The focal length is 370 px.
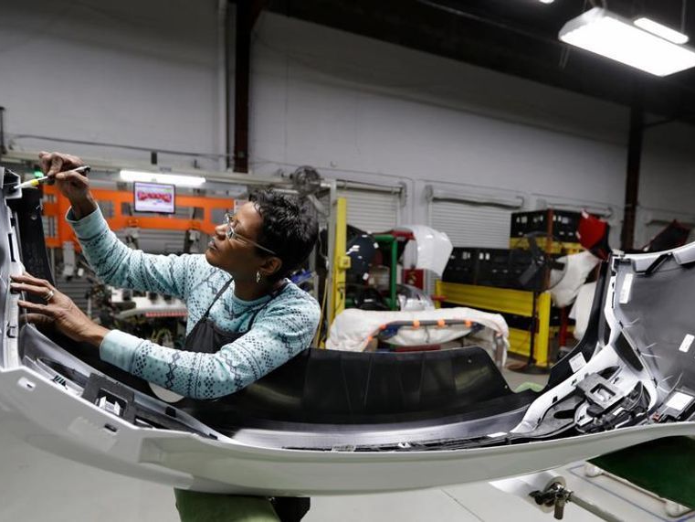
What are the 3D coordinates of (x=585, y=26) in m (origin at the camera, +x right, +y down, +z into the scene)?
(2.16, -2.14, 3.55)

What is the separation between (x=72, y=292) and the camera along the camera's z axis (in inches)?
151

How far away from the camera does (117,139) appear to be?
412cm

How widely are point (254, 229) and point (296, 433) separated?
762mm

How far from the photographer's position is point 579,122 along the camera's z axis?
7454 mm

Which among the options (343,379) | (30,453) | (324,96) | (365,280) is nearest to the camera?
(343,379)

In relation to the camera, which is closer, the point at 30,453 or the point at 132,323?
the point at 30,453

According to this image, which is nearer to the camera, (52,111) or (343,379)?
(343,379)

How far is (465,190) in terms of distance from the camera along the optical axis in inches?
249

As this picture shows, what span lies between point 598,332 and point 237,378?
71.2 inches

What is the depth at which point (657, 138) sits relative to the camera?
8502mm

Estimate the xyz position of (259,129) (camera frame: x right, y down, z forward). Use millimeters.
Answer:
(-1169, -1733, 4875)

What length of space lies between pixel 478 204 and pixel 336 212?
3571 mm

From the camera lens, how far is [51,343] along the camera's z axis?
101cm

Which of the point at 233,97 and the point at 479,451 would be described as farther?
the point at 233,97

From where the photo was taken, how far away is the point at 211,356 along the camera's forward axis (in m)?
0.95

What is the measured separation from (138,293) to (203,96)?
262cm

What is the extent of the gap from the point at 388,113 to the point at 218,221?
314 cm

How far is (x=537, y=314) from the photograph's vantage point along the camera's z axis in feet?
14.9

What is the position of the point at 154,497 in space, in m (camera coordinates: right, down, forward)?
(-1.05, 1.28, 1.97)

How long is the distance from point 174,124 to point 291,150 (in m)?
1.49

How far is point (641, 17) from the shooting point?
3.71 metres

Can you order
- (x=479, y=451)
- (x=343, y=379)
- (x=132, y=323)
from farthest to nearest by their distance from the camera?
(x=132, y=323) > (x=343, y=379) > (x=479, y=451)
